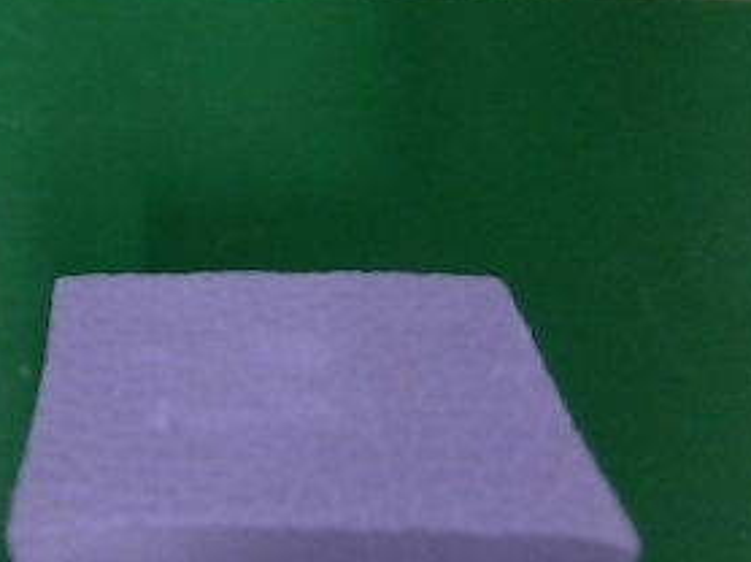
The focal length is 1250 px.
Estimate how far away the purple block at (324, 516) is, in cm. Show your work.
Real size ≈ 6.2 cm
Edge pixels: (12, 516), (625, 516)
Size in pixels = 625 − 12 = 613 px
Depth = focal length × real size / size in pixels = 1250 × 6.2 / 613 = 12.6 cm
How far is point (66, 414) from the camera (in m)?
0.14
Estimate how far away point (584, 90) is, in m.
0.22
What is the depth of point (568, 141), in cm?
22.3
